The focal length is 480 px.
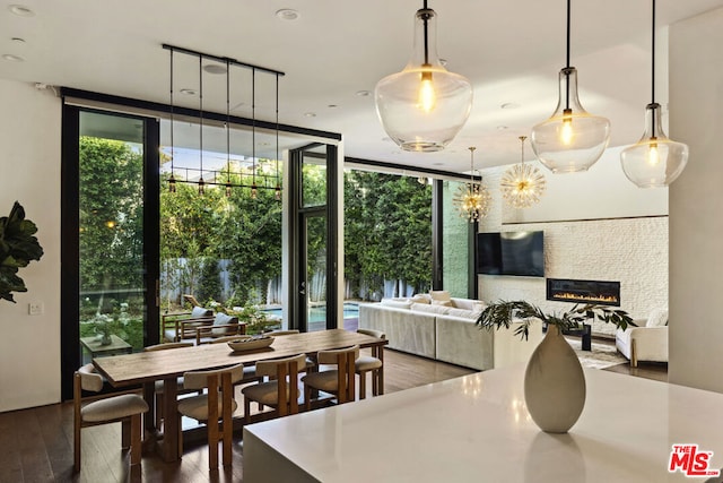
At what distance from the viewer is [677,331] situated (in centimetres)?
329

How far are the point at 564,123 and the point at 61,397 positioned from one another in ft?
16.9

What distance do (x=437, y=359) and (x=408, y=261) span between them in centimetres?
639

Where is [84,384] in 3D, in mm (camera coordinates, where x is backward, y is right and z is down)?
(-3154, -1819, 934)

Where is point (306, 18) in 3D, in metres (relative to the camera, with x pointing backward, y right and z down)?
(-3.32, -0.38, -1.54)

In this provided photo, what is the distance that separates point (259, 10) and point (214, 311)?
517 centimetres

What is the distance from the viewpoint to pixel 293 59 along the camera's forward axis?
4.09 m

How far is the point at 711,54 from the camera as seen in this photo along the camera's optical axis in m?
3.15

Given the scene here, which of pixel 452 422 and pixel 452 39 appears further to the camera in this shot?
pixel 452 39

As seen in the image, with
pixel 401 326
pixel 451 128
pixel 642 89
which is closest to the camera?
pixel 451 128

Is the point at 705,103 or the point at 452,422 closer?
the point at 452,422

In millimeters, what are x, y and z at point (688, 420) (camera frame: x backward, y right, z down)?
(-1765, 1200, 655)

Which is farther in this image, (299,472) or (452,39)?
(452,39)

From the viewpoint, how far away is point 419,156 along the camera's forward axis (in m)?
8.30

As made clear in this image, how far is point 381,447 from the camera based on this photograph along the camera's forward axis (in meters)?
1.52

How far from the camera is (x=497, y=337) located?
19.2ft

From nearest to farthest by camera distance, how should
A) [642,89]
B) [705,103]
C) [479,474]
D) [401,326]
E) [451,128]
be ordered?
1. [479,474]
2. [451,128]
3. [705,103]
4. [642,89]
5. [401,326]

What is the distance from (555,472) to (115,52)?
4196mm

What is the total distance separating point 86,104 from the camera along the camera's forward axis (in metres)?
4.84

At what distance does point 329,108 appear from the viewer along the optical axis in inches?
219

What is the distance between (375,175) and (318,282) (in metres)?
7.11

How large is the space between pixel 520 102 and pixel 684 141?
228 cm

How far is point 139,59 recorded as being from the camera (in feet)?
13.2
